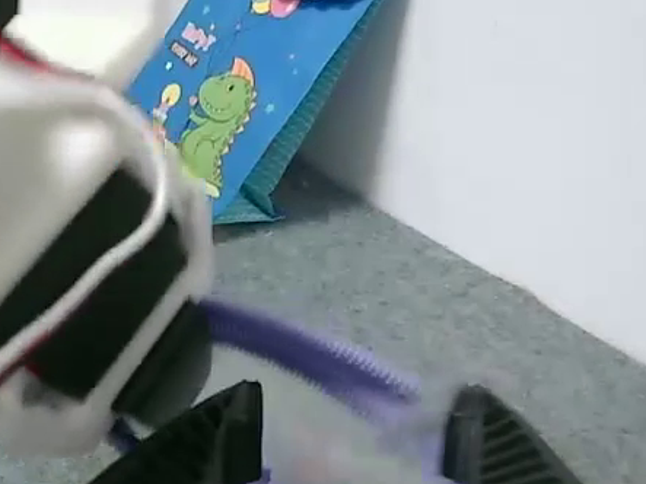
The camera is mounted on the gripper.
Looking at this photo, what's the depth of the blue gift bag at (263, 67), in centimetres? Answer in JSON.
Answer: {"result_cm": 53.5}
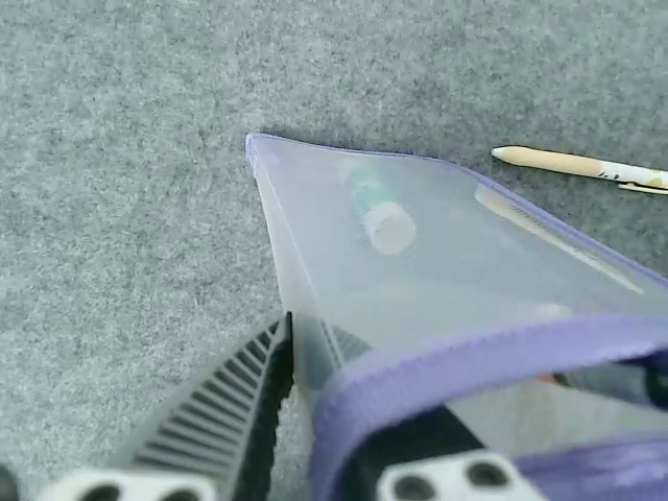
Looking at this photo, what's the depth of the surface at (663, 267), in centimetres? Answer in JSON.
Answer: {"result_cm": 30.0}
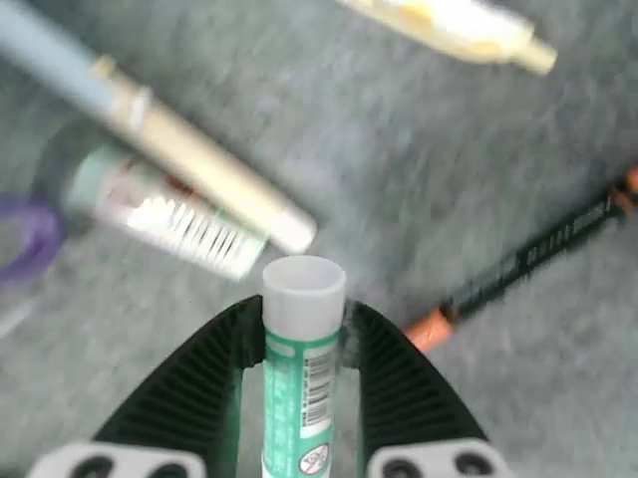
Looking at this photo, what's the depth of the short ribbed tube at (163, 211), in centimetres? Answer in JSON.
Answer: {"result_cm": 15.0}
